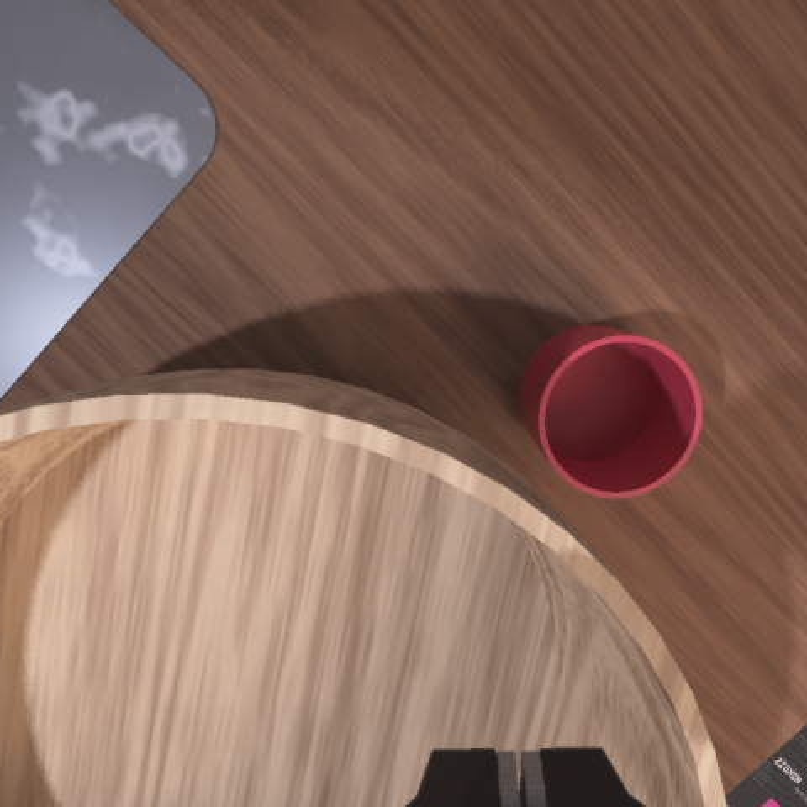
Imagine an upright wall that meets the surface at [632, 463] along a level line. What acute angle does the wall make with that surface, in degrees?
Around 1 degree.

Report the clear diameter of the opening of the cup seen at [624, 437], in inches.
Around 1.8 in.

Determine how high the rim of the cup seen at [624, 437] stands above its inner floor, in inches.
Around 1.3 in.

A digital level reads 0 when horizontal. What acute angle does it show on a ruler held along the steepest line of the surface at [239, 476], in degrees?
Around 0 degrees.

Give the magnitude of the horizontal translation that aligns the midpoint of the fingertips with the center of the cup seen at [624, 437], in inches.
Around 2.2 in.

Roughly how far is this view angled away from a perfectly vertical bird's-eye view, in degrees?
Around 11 degrees.

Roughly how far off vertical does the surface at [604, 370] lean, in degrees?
Around 90 degrees.

